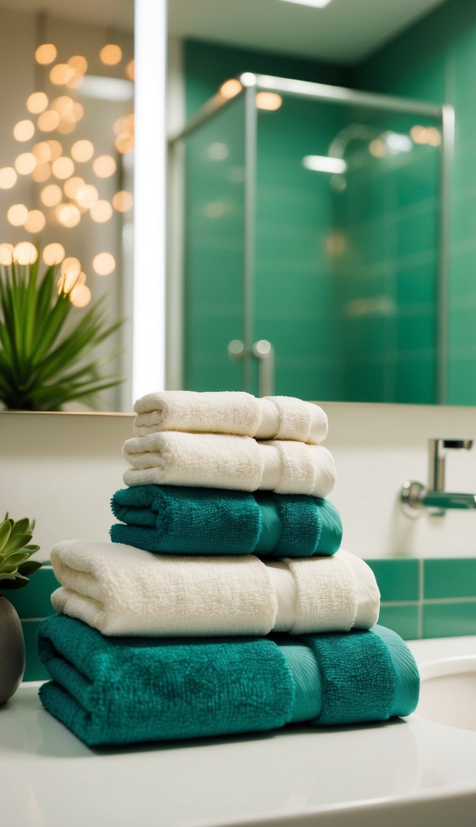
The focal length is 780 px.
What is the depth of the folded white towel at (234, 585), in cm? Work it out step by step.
Endpoints: (53, 593), (379, 591)
Physical size ≈ 30.9 cm
Size in the image = sqrt((379 - 53)^2 + (593 - 591)^2) = 326 px
Distance from the camera = focal length * physical size / size in the image = 780 * 30.9 / 326 = 73.9 cm
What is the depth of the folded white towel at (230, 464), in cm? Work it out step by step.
Endpoints: (124, 457), (335, 469)
Physical size ≈ 20.8 cm
Size in the image = sqrt((335 - 124)^2 + (469 - 457)^2) = 211 px
Distance from the camera = focal length * physical size / size in the image = 780 * 20.8 / 211 = 76.9 cm
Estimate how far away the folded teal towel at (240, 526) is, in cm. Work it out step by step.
Endpoints: (113, 516), (341, 529)
Physical size ≈ 22.2 cm
Size in the image = sqrt((341 - 113)^2 + (529 - 516)^2) = 228 px
Distance from the camera = focal length * physical size / size in the image = 780 * 22.2 / 228 = 75.9 cm
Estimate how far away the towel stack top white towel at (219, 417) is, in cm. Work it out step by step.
Endpoints: (134, 411), (327, 420)
Physical size ≈ 19.6 cm
Size in the image = sqrt((327 - 134)^2 + (420 - 411)^2) = 193 px
Distance from the camera = focal length * physical size / size in the image = 780 * 19.6 / 193 = 79.2 cm
